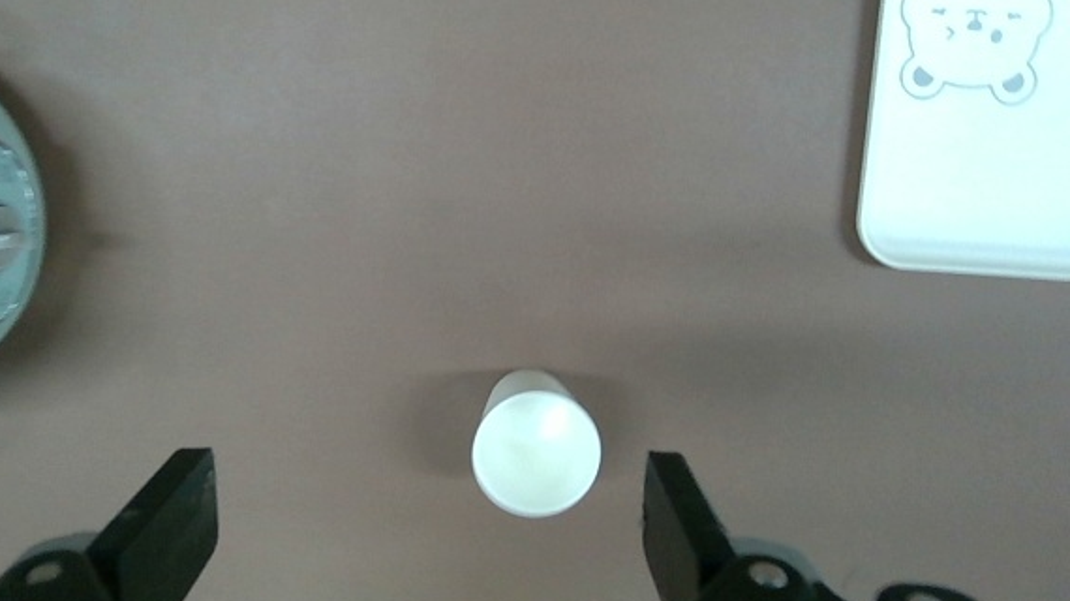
Would the test x > width / 2 evaluate to true for the cream bear tray at (967, 132)?
Answer: yes
Would the cream bear tray at (967, 132) have to move rightward in the picture to reach its centre?
Answer: no
